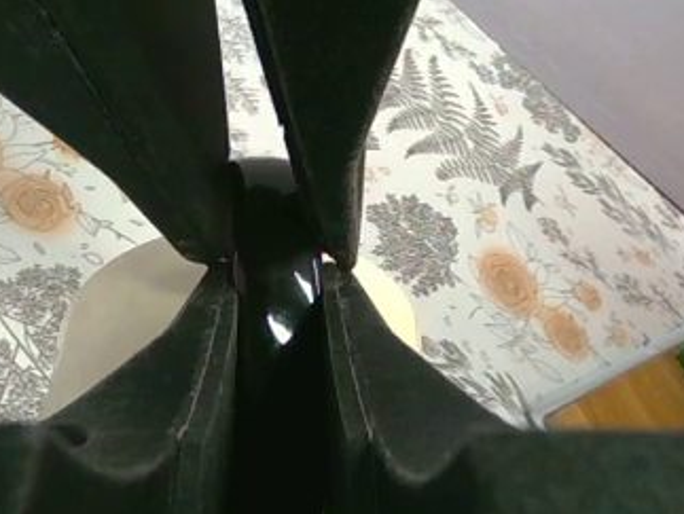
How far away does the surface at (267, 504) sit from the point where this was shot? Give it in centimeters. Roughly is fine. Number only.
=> 12
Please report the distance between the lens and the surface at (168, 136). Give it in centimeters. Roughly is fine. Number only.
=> 12
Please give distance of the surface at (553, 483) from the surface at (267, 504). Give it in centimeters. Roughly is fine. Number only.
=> 9
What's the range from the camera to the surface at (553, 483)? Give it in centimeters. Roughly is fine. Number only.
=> 3
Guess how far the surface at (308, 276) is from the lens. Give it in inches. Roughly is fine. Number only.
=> 5
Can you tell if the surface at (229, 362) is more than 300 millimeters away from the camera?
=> Nope.
